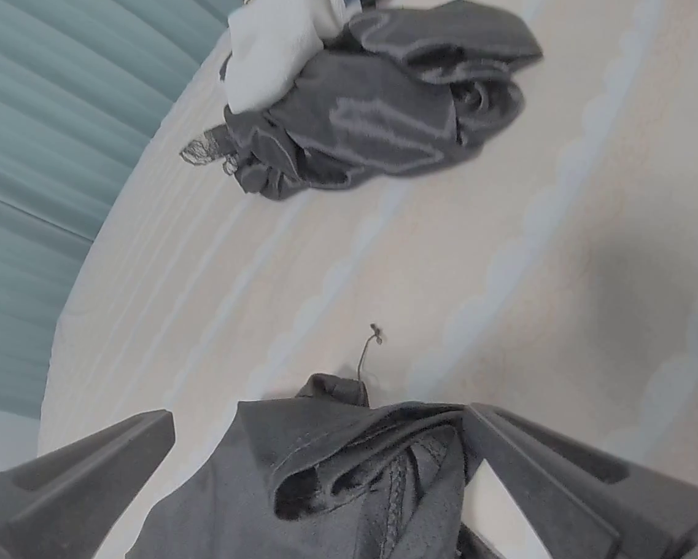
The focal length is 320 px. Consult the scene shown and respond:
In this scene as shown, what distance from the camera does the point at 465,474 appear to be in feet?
0.339

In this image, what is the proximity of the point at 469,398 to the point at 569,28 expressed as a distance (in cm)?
20.8

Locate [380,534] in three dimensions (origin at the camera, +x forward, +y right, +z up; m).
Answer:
(0.106, 0.015, -0.099)

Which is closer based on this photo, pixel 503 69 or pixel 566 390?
pixel 566 390

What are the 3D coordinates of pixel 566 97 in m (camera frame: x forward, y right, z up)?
(0.129, 0.112, 0.087)

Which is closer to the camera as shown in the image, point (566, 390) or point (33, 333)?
point (566, 390)

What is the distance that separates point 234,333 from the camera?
0.741 ft

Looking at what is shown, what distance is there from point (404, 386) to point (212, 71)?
875mm

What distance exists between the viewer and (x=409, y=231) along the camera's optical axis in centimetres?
16.4

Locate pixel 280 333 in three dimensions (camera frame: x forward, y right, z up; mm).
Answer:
(197, -43, -35)

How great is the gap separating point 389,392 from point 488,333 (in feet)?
0.167

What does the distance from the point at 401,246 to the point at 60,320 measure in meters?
1.569

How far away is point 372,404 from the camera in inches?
5.72

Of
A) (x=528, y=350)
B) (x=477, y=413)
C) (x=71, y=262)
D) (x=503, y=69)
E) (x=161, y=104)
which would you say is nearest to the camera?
(x=477, y=413)

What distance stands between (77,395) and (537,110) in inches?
30.81

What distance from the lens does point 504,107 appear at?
14.1cm

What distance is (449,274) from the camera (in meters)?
0.144

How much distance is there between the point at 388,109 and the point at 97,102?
4.850 feet

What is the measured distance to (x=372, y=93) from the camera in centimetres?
15.5

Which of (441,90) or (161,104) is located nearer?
(441,90)

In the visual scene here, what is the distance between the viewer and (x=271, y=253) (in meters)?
0.230

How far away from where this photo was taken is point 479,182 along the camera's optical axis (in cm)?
14.8

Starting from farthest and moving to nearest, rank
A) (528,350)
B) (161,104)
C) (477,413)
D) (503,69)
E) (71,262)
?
(71,262)
(161,104)
(503,69)
(528,350)
(477,413)
